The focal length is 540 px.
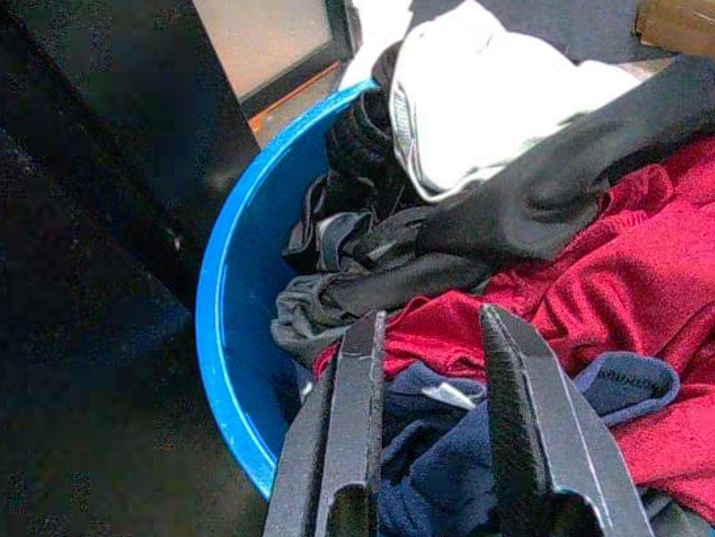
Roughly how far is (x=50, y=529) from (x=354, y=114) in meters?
0.28

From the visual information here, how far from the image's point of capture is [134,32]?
0.25 meters

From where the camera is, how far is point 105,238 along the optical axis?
0.836 feet

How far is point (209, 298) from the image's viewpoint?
1.005 feet

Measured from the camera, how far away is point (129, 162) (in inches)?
10.64

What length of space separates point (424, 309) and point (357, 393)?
0.640 ft

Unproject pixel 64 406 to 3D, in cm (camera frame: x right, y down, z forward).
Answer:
(-13.4, 6.3, 24.7)

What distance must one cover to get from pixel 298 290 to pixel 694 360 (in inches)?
8.80

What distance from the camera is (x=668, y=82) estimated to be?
0.25 meters

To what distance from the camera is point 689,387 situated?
22.7cm

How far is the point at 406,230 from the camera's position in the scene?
0.32 meters

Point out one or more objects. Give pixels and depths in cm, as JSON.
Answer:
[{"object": "blue basin", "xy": [226, 327], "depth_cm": 29.9}]

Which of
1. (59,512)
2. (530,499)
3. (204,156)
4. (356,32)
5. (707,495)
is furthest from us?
(356,32)

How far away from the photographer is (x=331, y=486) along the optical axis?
7.0cm

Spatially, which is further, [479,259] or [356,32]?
[356,32]

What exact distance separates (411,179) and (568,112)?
3.80 inches

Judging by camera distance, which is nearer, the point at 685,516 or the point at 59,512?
the point at 685,516

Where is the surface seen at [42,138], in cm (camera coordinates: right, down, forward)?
(-12.9, -5.3, 22.0)
